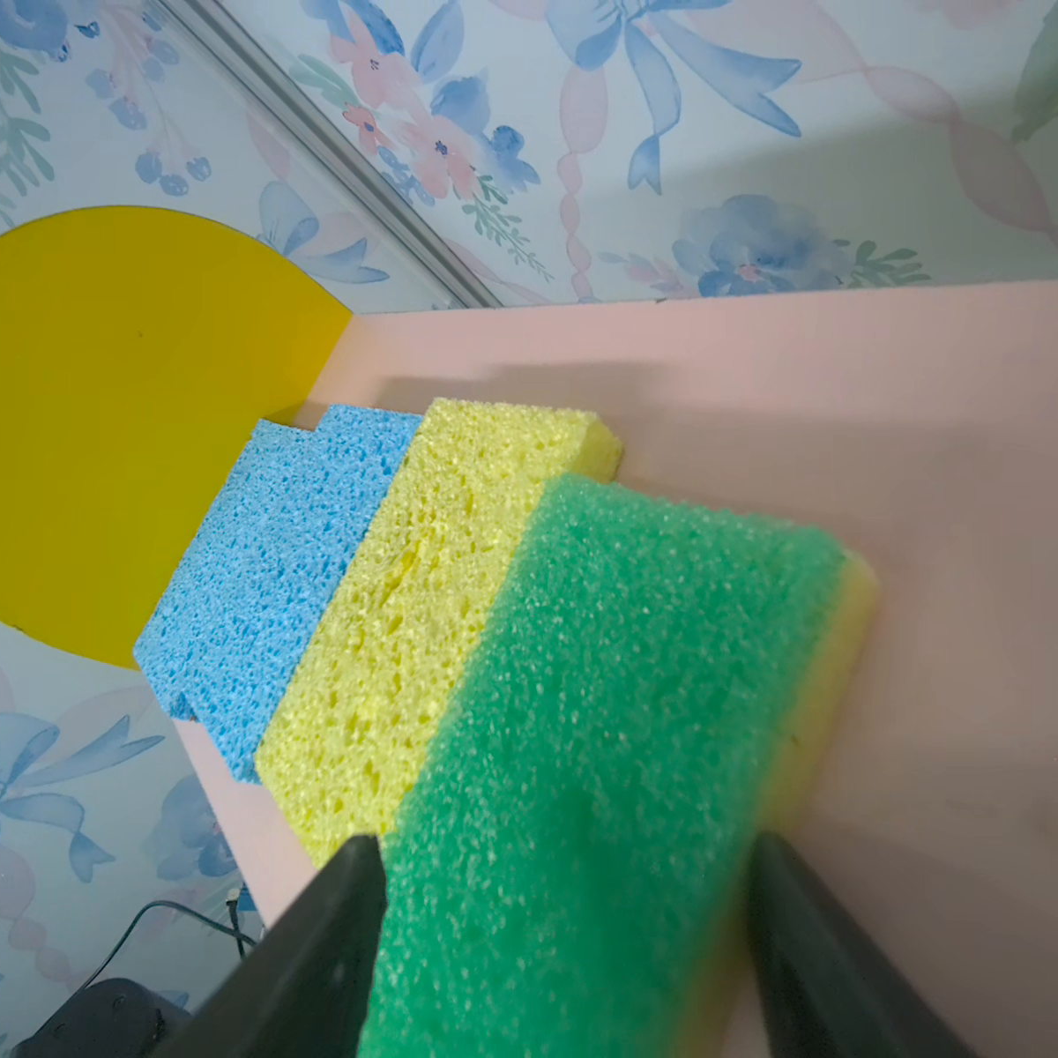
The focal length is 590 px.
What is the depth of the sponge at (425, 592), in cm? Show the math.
Physical span ≈ 12.4 cm
Endpoints: (285, 814), (542, 408)
Span in the image = sqrt((542 - 285)^2 + (814 - 408)^2) = 481 px
Depth = focal length * physical span / span in the image = 590 * 12.4 / 481 = 15.2 cm
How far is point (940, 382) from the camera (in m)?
0.112
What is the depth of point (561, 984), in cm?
9.0
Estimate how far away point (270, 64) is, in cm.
59.0
